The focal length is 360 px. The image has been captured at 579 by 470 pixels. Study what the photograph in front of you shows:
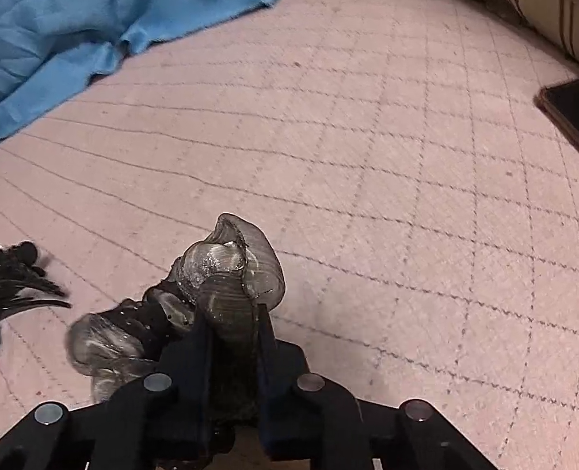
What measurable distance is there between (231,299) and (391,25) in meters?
0.323

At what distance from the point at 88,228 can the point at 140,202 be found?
0.160 ft

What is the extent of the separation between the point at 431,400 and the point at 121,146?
1.007 feet

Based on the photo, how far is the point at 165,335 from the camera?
0.397 feet

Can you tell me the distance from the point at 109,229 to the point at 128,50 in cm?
31.8

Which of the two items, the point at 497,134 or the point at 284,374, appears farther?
the point at 497,134

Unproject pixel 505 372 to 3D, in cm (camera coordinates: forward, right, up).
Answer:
(13.2, 10.2, -6.2)

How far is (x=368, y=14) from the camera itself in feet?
1.056

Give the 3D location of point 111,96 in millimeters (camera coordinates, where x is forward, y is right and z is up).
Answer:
(350, -202, 163)

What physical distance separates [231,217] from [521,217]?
160 mm

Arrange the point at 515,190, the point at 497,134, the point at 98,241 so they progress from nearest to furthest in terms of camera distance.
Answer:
the point at 515,190
the point at 497,134
the point at 98,241

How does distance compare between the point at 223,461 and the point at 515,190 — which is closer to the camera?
the point at 223,461

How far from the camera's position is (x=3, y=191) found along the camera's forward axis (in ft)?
1.011

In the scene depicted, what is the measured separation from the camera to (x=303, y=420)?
72 mm

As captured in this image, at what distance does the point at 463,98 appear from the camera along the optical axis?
228 millimetres

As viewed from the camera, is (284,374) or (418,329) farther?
(418,329)

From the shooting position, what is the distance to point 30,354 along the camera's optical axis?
0.620 ft

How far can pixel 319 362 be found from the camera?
6.12 inches

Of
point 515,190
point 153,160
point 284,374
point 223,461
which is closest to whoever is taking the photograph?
point 284,374

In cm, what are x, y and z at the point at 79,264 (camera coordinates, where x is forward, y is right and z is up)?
(22.6, -15.3, -2.3)

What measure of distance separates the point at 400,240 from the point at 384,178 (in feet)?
0.145

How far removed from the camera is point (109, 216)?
0.245 m

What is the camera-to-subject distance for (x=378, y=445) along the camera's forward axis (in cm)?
6.9
